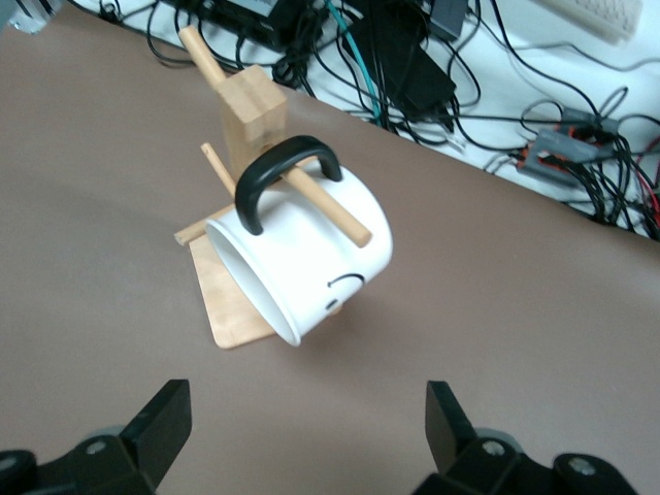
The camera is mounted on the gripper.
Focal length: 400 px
Question: If you measured straight from the surface at (293, 110) to the cup located at (311, 244) with a ruler, what would you get (millimetres)?
Answer: 414

Question: Depth of the surface at (118, 104) from the viewer (millimetres)?
Answer: 552

Question: Say the depth of the surface at (150, 84). Measure in millimetres.
Answer: 568

Question: Who is nearer to the camera, the surface at (255, 85) or the cup located at (311, 244)?
Answer: surface at (255, 85)

Question: How much distance separates the camera from the surface at (293, 110) (millimetres)?
Answer: 581

Question: What is the depth value of the surface at (84, 118) (millimetres)?
Answer: 540

Question: Next, the distance between the surface at (629, 211) and the surface at (84, 118). Measure in millimetres.
Answer: 813

